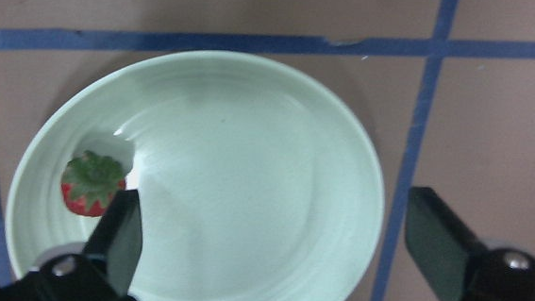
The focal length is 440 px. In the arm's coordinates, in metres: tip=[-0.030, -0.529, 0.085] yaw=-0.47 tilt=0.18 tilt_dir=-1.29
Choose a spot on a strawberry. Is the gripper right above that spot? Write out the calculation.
Strawberry: at (91, 177)
Going straight down, the gripper lands at: (247, 116)
Error right in the picture ≈ -0.078 m
Error up in the picture ≈ -0.019 m
Picture right, in the arm's axes = (cos(yaw), sin(yaw)) = (cos(-0.47), sin(-0.47)) = (0.892, -0.453)
Picture up, in the arm's axes = (-sin(yaw), cos(yaw)) = (0.453, 0.892)
Move = error right × picture right + error up × picture up = -0.078 × (0.892, -0.453) + (-0.019) × (0.453, 0.892) = (-0.078, 0.018) m
Target = tip + move = (-0.030, -0.529) + (-0.078, 0.018) = (-0.108, -0.511) m
Distance to move = √((-0.078)² + 0.018²) = 0.080 m
Lined up (within 0.02 m)? 0.080 ≥ 0.02, so no
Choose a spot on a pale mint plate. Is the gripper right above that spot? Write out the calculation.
Pale mint plate: at (261, 192)
Going straight down, the gripper lands at: (247, 116)
Error right in the picture ≈ 0.008 m
Error up in the picture ≈ -0.049 m
Picture right, in the arm's axes = (cos(yaw), sin(yaw)) = (cos(-0.47), sin(-0.47)) = (0.892, -0.453)
Picture up, in the arm's axes = (-sin(yaw), cos(yaw)) = (0.453, 0.892)
Move = error right × picture right + error up × picture up = 0.008 × (0.892, -0.453) + (-0.049) × (0.453, 0.892) = (-0.015, -0.047) m
Target = tip + move = (-0.030, -0.529) + (-0.015, -0.047) = (-0.045, -0.576) m
Distance to move = √((-0.015)² + (-0.047)²) = 0.049 m
Lined up (within 0.02 m)? 0.049 ≥ 0.02, so no
